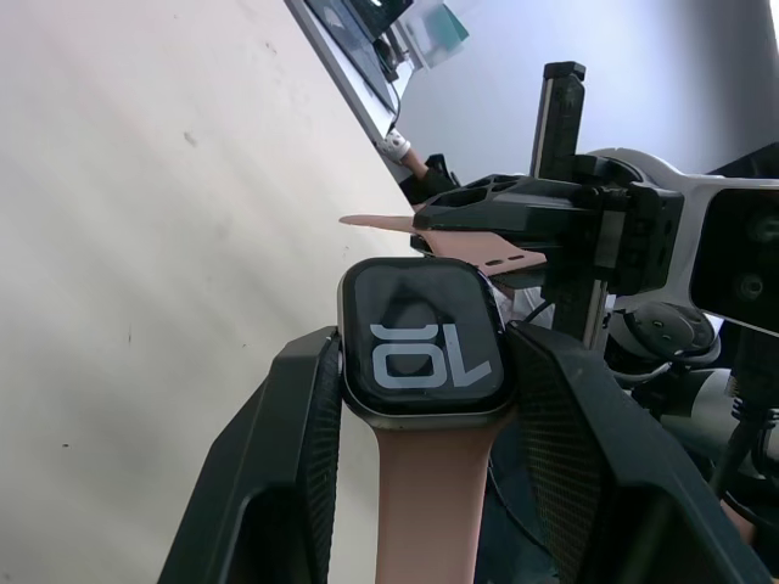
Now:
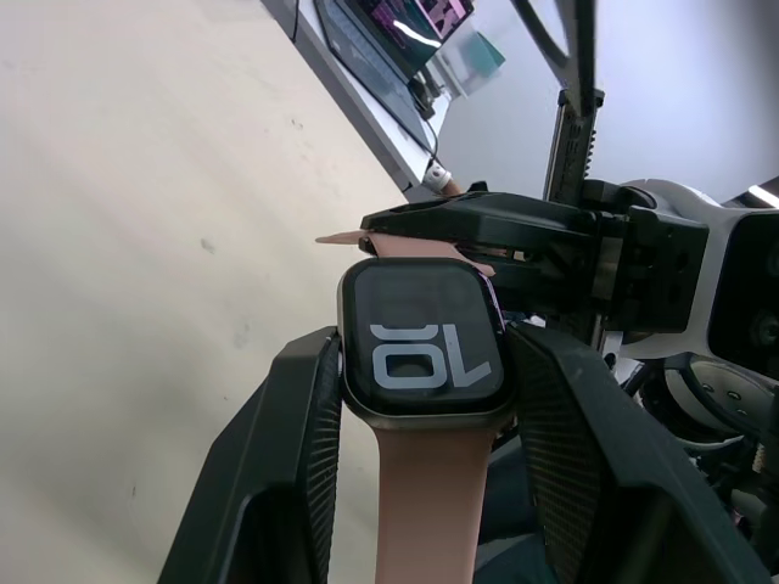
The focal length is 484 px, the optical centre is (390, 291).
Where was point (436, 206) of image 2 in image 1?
moved
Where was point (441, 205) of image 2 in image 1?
moved
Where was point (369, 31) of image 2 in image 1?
out of view
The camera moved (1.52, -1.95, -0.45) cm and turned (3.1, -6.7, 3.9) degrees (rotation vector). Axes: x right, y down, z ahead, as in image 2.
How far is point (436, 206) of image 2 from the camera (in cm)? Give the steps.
In image 1: it moved, so can't triangulate
Depth by eye ≈ 12.4 cm
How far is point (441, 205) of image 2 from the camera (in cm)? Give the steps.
In image 1: it moved, so can't triangulate
Depth by eye ≈ 12.4 cm
